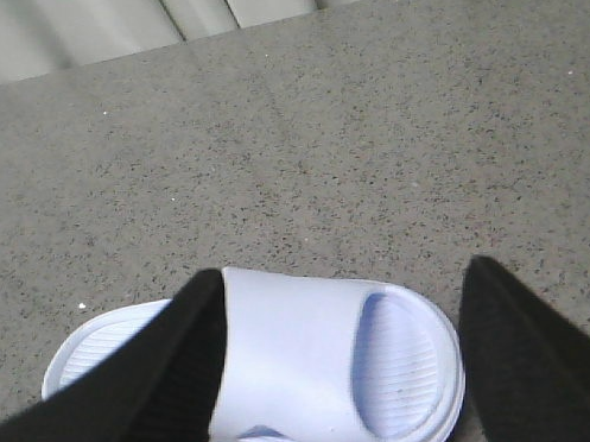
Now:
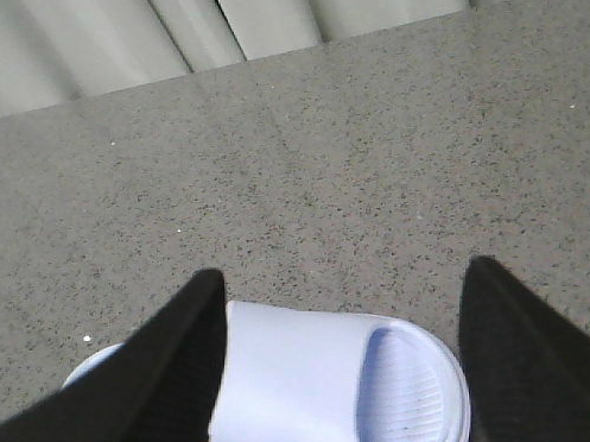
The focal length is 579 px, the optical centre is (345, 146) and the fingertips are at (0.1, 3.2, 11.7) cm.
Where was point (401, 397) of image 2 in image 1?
[395, 360]
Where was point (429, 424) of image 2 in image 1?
[423, 386]
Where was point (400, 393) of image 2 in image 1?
[394, 357]
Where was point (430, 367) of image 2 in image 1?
[425, 331]
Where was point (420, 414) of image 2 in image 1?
[415, 376]
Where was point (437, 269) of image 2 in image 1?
[432, 235]
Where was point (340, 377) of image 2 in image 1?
[334, 341]
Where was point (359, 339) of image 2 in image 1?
[353, 304]
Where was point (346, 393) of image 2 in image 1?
[340, 358]
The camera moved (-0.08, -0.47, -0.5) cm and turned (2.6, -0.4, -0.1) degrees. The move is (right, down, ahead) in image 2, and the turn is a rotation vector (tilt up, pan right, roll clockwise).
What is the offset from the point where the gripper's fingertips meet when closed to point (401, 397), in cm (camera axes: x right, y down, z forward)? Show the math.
Match in image 1: (395, 360)
Lens distortion: small
Without the rotation = (395, 360) rotated by (-2.6, 0.4, 0.1) degrees = (400, 391)
Parallax in y = 391 - 397 = -6 px, too small to triangulate
Depth by eye ~ 29.3 cm
Right of the camera ~ 2.8 cm
Down from the camera ~ 12.5 cm
From the fingertips = (right, down, depth) - fingertips = (2.8, 12.5, 29.3) - (0.1, 3.2, 11.7) = (2.7, 9.3, 17.6) cm
Is that point where the fingertips would close? no
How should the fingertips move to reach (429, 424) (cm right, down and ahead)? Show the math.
Match in image 1: (423, 386)
Lens distortion: small
Without the rotation = (423, 386) rotated by (-2.6, 0.4, 0.1) degrees = (428, 418)
Parallax in y = 418 - 424 = -6 px, too small to triangulate
Depth by eye ~ 27.2 cm
Right of the camera ~ 3.9 cm
Down from the camera ~ 12.9 cm
From the fingertips = (right, down, depth) - fingertips = (3.9, 12.9, 27.2) - (0.1, 3.2, 11.7) = (3.8, 9.7, 15.5) cm
Is that point where the fingertips would close? no
